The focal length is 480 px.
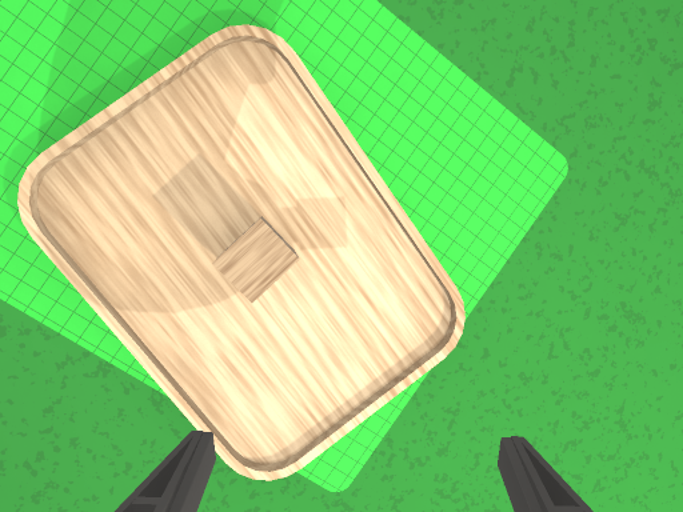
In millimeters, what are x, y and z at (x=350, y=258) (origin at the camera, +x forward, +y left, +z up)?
(312, -6, -1)

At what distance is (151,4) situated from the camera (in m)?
0.28

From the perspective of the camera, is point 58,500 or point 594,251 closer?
point 58,500

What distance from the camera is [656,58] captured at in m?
0.33

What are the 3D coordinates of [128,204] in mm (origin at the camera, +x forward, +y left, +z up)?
(288, 128, 31)

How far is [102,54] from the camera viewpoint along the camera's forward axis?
28.0 centimetres

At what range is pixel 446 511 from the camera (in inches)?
13.60

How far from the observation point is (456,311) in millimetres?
316

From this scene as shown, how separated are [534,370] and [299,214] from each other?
201 mm

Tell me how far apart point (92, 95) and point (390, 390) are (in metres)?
0.26

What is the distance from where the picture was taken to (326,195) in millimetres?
305

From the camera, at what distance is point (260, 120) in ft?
0.97

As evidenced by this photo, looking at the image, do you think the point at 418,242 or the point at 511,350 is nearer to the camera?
the point at 418,242

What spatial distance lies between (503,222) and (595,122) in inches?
3.71

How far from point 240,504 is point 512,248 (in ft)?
0.83

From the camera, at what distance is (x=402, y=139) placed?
1.023 feet

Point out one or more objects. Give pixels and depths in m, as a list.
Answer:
- block [256,259]: 0.258 m
- tray [192,198]: 0.293 m

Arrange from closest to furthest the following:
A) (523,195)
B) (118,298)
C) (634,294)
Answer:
1. (118,298)
2. (523,195)
3. (634,294)
